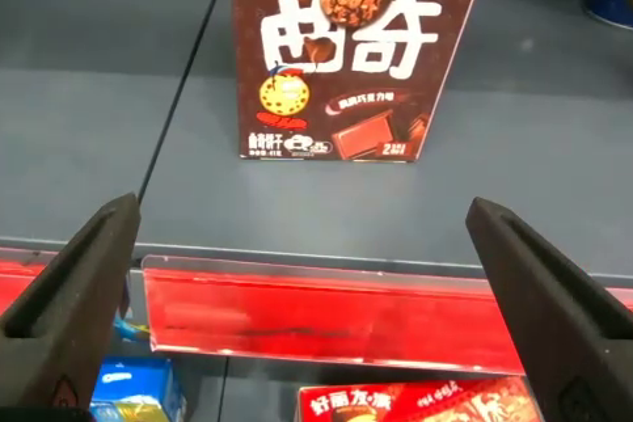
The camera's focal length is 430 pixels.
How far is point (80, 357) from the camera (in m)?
0.08
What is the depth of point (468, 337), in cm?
19.1
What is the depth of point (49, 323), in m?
0.08
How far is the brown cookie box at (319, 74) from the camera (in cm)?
18.6
